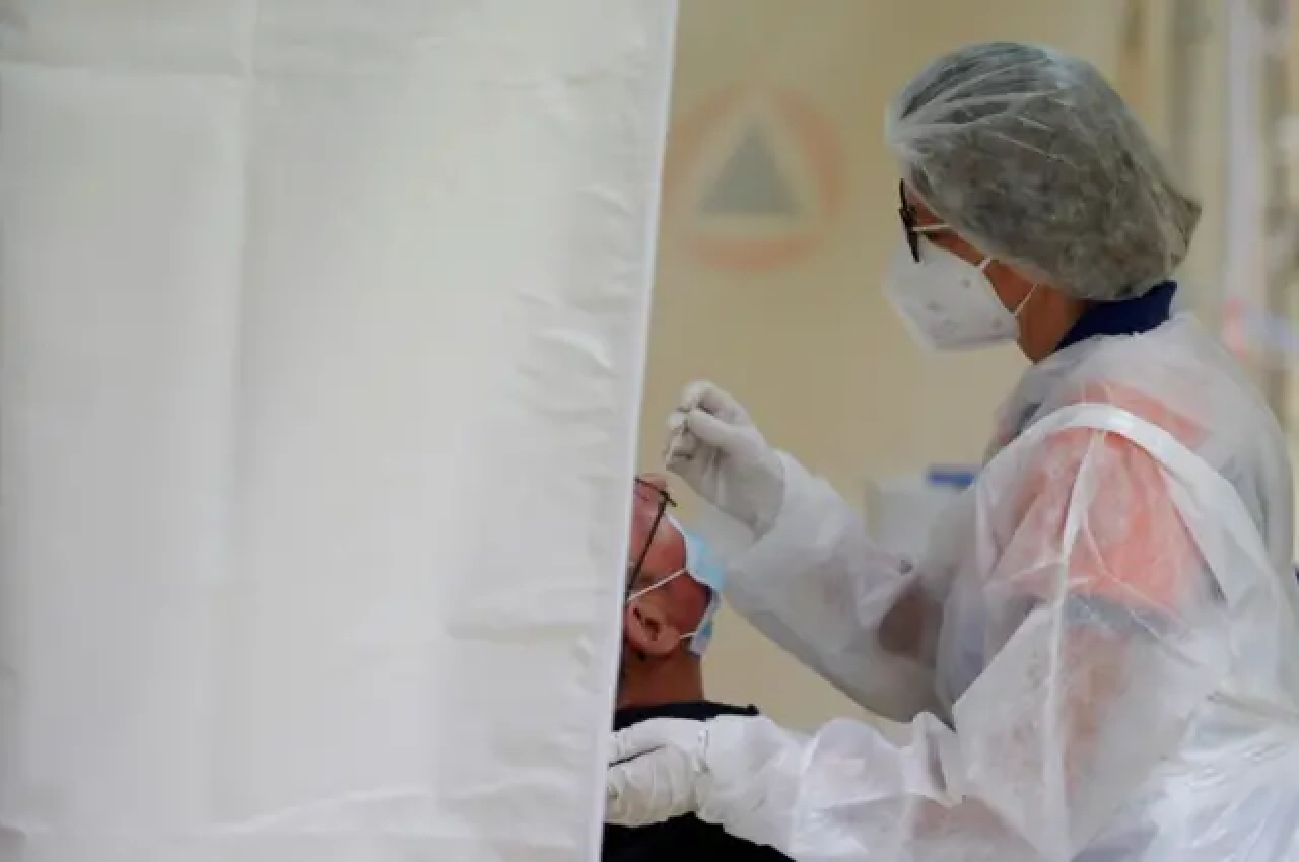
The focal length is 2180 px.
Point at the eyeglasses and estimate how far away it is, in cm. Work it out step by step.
Location: (658, 518)
Endpoints: (630, 595), (658, 487)
Size in the image = √((658 - 630)² + (595 - 487)²) = 112 px
True size ≈ 9.1 cm
Depth = focal length · true size / size in the image = 2180 · 9.1 / 112 = 177.1 cm
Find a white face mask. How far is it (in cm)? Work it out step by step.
Location: (948, 301)
Endpoints: (890, 266), (1013, 339)
Size in the image = √((1013 - 890)² + (339 - 266)²) = 143 px
True size ≈ 11.5 cm
Depth = focal length · true size / size in the image = 2180 · 11.5 / 143 = 175.3 cm
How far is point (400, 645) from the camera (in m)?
1.32
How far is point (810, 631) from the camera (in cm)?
186.2
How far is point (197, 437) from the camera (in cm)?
129.2
